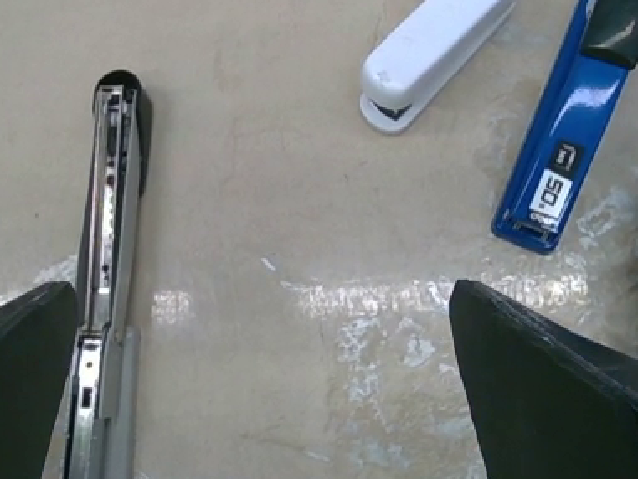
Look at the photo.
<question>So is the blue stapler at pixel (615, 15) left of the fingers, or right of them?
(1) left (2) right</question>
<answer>2</answer>
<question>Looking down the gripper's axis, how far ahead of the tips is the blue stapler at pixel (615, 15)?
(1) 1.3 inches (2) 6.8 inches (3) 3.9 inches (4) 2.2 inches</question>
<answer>2</answer>
